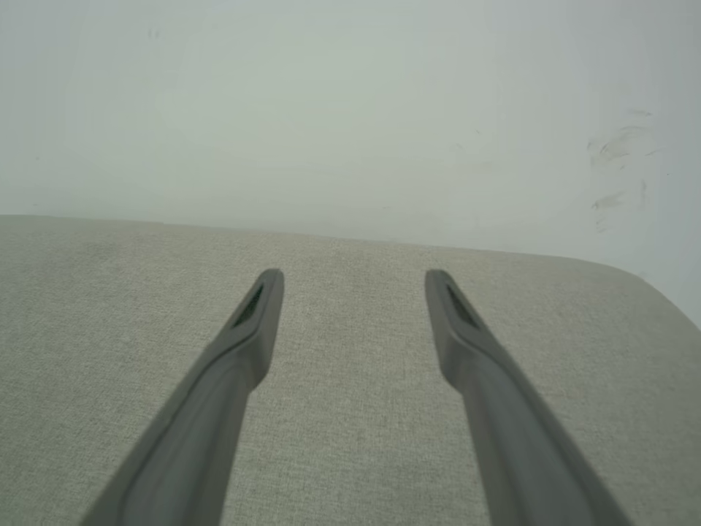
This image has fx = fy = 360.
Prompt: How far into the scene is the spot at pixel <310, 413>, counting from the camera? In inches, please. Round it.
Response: Roughly 10 in

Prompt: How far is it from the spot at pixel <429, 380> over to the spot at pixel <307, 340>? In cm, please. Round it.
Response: Roughly 11 cm

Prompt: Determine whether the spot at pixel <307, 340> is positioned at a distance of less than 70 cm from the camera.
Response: Yes

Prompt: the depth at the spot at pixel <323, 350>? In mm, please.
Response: Roughly 299 mm

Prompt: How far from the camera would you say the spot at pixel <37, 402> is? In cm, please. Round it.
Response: Roughly 25 cm

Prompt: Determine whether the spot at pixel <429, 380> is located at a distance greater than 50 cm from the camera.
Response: No

